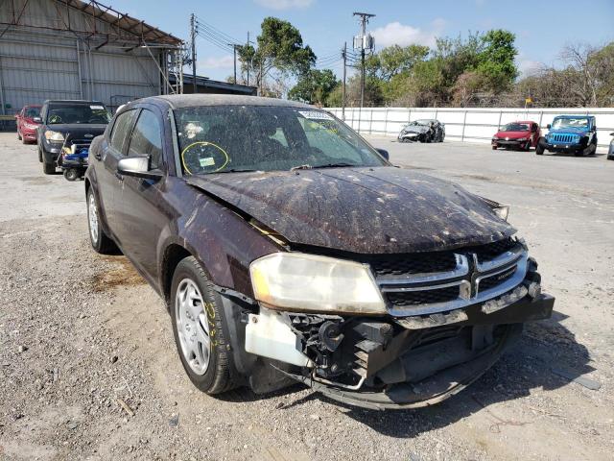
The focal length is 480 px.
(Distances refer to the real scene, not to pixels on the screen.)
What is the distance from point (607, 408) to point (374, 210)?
1.76 metres

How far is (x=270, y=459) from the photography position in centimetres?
228

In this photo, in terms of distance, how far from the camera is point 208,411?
2.62 meters

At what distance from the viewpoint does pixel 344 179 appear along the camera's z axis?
10.0 ft

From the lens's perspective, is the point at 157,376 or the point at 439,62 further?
the point at 439,62

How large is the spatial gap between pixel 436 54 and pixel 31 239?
57.8 metres

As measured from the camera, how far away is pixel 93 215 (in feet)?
17.3

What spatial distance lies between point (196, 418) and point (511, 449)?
1606 mm

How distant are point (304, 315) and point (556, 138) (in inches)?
915

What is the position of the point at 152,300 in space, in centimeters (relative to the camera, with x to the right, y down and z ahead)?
(-132, 59, 410)

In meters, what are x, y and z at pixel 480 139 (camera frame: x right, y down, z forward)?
(12.11, -6.34, 33.69)

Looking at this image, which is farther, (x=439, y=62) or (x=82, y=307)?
(x=439, y=62)

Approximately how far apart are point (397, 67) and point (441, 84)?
2270cm

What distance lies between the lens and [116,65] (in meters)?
33.4

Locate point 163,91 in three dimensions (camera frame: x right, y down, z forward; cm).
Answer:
(-1017, -983, 3416)

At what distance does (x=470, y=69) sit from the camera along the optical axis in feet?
178

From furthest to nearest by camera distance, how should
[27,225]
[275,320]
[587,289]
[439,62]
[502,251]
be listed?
1. [439,62]
2. [27,225]
3. [587,289]
4. [502,251]
5. [275,320]

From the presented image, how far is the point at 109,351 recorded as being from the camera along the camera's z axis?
326 centimetres

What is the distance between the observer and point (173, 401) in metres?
2.70

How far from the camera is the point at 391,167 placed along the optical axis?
3.70 meters

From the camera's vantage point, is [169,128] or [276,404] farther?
[169,128]

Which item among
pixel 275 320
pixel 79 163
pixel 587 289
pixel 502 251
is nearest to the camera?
pixel 275 320

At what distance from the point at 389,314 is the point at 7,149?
19965 mm
